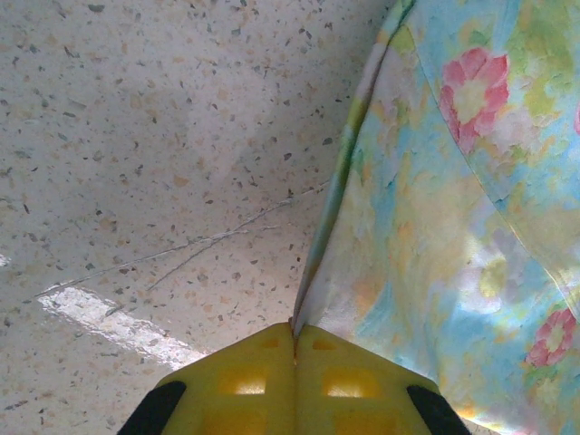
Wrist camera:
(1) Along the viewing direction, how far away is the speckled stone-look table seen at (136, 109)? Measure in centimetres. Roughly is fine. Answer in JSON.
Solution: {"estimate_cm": 12}
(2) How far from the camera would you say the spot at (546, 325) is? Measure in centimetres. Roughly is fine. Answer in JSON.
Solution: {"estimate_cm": 22}
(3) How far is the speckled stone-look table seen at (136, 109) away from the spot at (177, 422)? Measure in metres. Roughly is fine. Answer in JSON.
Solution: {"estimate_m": 0.10}
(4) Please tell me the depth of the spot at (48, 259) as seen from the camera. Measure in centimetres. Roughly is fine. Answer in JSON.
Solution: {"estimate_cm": 12}
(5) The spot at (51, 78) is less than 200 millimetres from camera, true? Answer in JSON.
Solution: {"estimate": true}
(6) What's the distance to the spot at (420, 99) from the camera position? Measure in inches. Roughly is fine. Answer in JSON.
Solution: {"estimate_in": 6}
